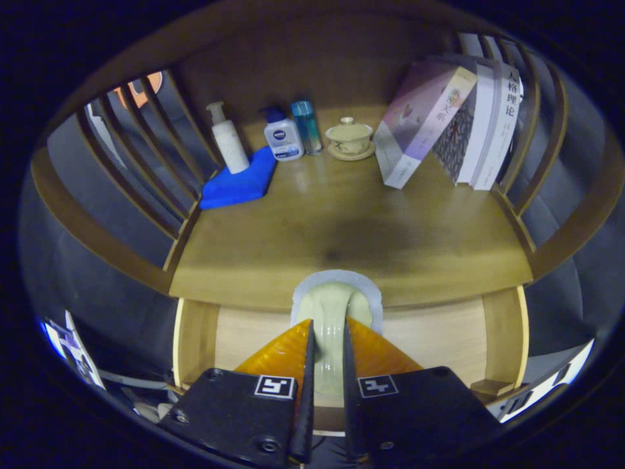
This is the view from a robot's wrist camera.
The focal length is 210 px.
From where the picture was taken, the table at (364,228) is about 0.263 m away.
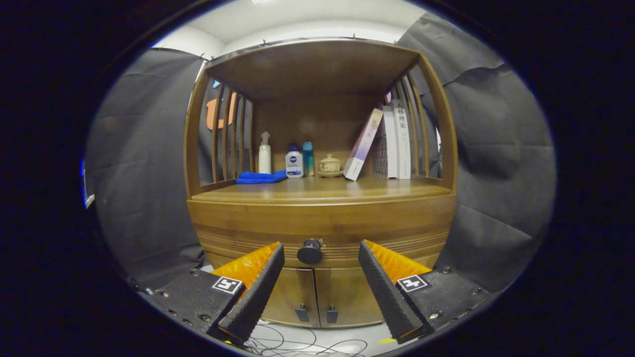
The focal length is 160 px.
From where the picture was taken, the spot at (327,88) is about 0.484 m away.
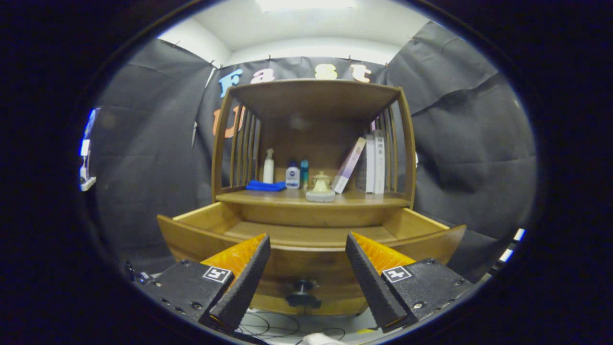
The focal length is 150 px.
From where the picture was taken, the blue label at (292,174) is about 0.666 m away.
